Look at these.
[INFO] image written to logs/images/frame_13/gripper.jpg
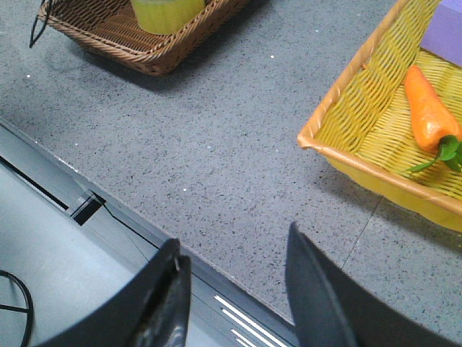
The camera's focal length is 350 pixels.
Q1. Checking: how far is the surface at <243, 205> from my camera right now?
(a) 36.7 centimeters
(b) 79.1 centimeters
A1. (a)

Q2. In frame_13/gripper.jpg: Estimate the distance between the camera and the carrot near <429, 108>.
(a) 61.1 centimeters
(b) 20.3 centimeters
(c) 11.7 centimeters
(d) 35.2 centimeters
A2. (d)

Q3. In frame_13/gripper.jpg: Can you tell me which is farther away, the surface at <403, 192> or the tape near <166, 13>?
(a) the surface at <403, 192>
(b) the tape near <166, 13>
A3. (b)

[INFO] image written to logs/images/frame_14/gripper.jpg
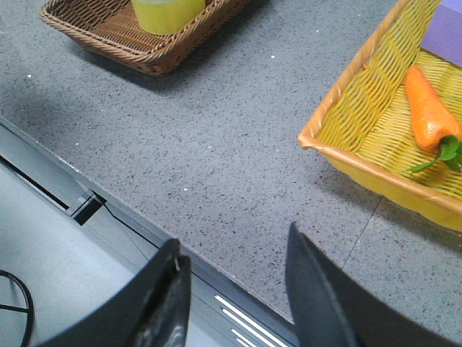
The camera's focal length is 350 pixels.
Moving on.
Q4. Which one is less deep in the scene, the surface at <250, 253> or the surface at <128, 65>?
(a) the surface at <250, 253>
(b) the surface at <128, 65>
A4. (a)

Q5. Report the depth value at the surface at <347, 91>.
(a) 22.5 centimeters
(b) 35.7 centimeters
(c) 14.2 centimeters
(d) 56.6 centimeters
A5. (b)

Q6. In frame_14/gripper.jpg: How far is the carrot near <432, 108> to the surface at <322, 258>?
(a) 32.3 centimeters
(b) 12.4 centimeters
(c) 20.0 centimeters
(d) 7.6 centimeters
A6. (a)

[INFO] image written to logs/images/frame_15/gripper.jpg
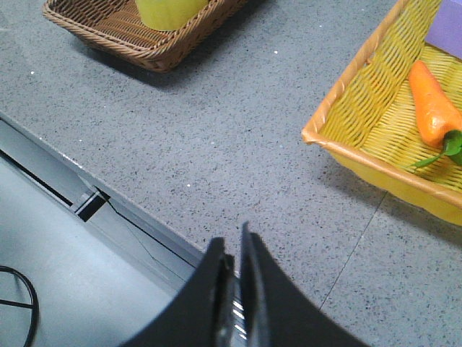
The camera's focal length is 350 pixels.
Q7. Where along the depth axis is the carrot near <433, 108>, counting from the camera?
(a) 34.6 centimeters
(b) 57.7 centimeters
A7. (a)

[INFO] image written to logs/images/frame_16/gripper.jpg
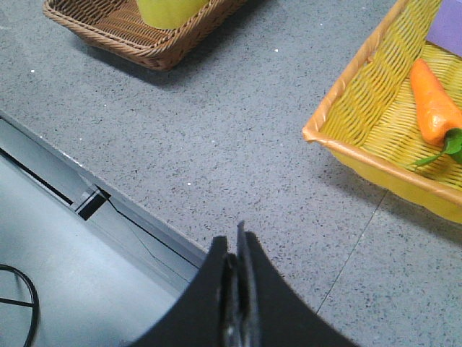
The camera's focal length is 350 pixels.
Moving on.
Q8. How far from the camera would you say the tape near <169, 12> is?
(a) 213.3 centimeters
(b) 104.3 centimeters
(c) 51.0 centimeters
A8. (c)

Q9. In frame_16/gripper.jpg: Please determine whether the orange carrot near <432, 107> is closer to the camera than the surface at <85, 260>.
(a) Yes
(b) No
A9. (a)

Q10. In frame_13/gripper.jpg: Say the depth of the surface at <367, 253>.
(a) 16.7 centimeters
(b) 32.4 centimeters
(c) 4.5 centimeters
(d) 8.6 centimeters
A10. (b)

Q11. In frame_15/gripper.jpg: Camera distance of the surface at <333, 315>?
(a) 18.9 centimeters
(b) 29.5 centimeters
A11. (b)

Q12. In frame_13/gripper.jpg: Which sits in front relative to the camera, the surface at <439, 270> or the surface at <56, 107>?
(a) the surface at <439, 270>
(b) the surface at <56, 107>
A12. (a)

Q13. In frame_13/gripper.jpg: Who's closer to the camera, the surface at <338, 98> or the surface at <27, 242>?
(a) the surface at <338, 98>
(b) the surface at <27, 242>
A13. (a)

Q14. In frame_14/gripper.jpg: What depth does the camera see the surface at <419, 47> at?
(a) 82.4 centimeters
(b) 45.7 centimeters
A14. (b)

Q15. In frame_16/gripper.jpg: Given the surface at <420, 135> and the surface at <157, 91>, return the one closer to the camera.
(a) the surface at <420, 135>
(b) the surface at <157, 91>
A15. (a)

